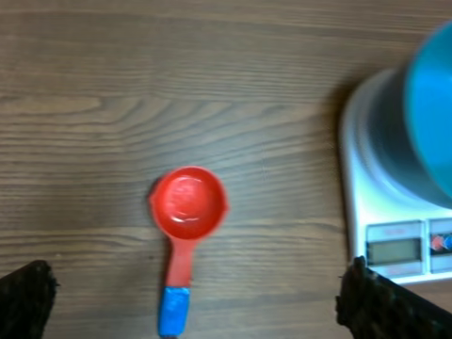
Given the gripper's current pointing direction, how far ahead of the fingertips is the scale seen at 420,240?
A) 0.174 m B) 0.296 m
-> A)
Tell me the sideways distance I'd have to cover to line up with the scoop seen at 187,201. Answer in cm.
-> left: 1.3 cm
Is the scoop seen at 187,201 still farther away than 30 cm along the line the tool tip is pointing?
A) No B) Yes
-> A)
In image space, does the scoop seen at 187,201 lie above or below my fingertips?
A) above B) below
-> A)
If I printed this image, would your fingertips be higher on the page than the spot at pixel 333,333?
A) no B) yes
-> B)
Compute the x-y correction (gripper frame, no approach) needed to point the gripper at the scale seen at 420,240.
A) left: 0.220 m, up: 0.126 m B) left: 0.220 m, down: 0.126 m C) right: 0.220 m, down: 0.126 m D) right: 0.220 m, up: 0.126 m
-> C)
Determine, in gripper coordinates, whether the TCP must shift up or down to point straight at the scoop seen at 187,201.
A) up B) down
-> B)
